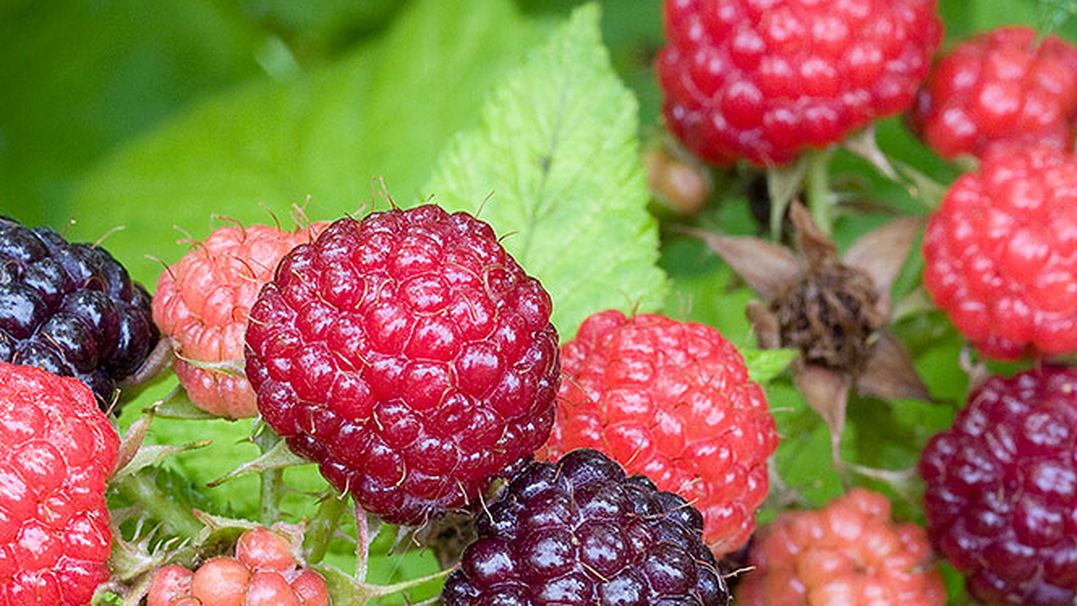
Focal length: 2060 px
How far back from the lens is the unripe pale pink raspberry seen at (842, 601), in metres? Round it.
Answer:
about 0.10 m
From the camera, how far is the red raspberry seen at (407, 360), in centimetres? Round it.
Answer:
about 8 cm
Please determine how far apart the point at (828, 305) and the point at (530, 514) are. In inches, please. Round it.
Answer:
about 1 in
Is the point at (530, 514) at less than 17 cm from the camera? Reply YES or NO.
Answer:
YES
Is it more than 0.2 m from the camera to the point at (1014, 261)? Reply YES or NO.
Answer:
NO
